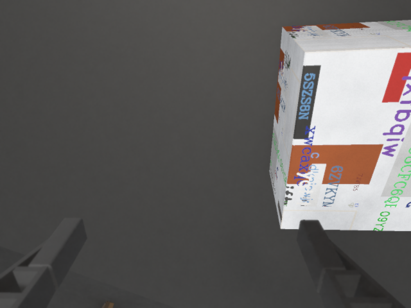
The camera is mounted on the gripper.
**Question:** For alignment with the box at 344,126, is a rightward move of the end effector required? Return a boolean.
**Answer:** True

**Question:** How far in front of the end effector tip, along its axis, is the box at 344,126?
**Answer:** 103 mm

